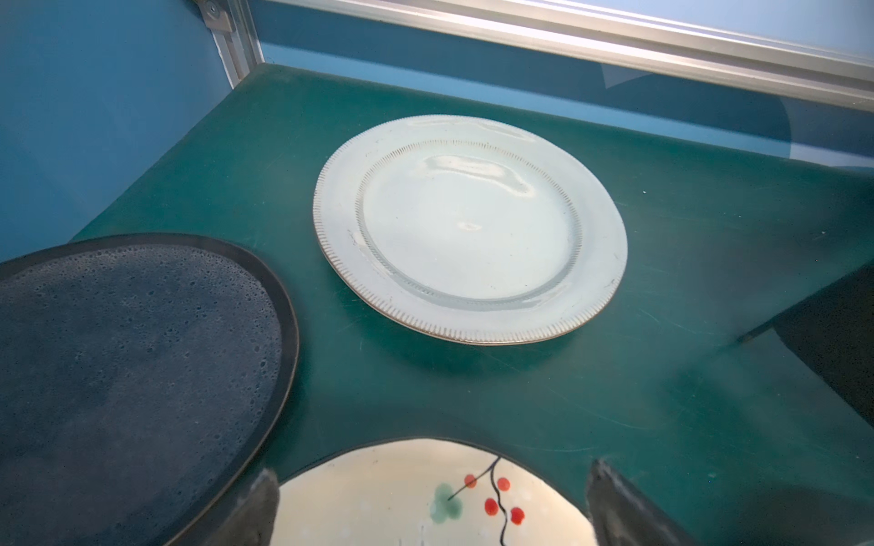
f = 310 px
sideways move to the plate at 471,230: 1.3 inches right
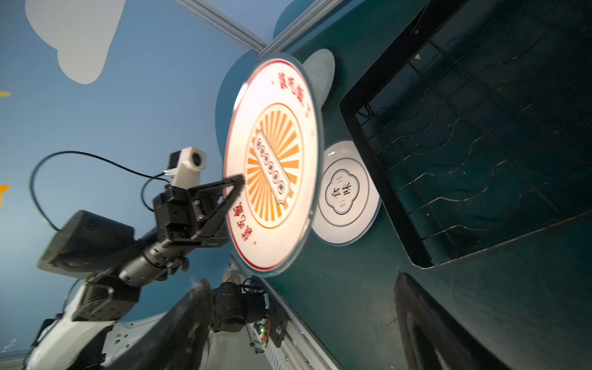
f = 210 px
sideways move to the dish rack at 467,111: 9.1 inches right
